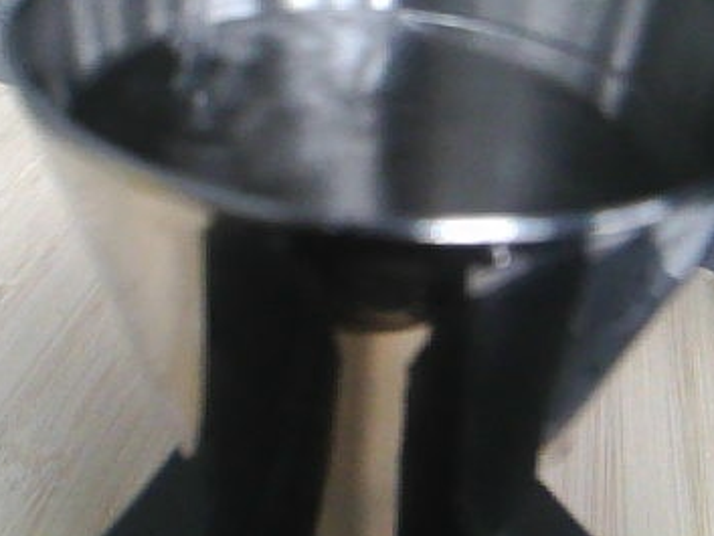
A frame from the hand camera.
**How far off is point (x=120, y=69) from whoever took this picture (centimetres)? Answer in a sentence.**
The camera is separated from point (x=120, y=69) by 9.7cm.

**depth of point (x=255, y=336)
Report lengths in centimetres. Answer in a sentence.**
Point (x=255, y=336) appears at a camera distance of 6.1cm.

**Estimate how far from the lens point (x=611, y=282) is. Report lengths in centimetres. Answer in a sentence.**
The depth of point (x=611, y=282) is 6.1cm.

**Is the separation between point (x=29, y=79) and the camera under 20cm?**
Yes

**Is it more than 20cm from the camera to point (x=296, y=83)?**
No

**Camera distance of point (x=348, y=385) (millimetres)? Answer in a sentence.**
The estimated depth of point (x=348, y=385) from the camera is 62mm.

